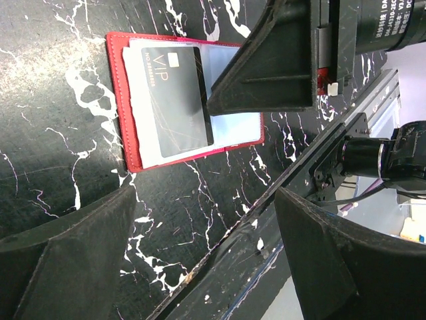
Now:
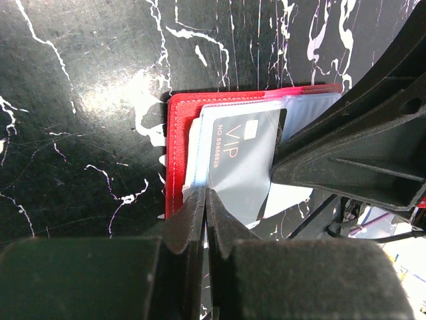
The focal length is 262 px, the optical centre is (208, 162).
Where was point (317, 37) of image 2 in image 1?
[213, 34]
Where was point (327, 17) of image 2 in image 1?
[217, 18]
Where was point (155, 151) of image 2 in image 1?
[96, 119]
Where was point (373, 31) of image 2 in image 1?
hidden
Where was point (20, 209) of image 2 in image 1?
[5, 157]
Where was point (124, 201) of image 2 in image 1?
[80, 156]
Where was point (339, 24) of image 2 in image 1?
[230, 21]
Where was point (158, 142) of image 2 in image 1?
[96, 112]
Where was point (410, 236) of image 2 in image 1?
[382, 188]
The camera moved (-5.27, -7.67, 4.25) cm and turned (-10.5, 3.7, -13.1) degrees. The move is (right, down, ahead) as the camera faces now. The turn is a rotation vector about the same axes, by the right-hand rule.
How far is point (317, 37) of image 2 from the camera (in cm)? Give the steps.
Match in image 1: (213, 34)
Lens distortion: small
With the camera's turn undone = (213, 34) rotated by (10.5, -3.7, 13.1) degrees = (234, -28)
Parallax in x = 234 - 317 = -83 px
Pixels from centre = 234 - 208 = 26 px
Depth = (focal length * move right - pixels from centre * move ahead) / parallax = (262 * (-5.27) - 26 * 4.25) / (-83) = (-1380.74 - 110.5) / (-83) = -1491.24 / (-83) = 18.0 cm
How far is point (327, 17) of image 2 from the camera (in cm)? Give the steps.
Match in image 1: (217, 18)
Lens distortion: small
With the camera's turn undone = (217, 18) rotated by (10.5, -3.7, 13.1) degrees = (243, -46)
Parallax in x = 243 - 327 = -84 px
Pixels from centre = 243 - 208 = 35 px
Depth = (focal length * move right - pixels from centre * move ahead) / parallax = (262 * (-5.27) - 35 * 4.25) / (-84) = (-1380.74 - 148.75) / (-84) = -1529.49 / (-84) = 18.2 cm
